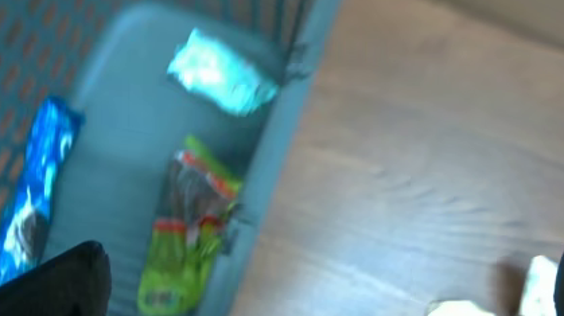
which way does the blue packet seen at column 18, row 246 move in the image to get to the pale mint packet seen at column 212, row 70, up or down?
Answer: up
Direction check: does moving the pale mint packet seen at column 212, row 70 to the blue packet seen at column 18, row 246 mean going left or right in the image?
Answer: left
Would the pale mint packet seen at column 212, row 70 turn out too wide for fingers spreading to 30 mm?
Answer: Yes
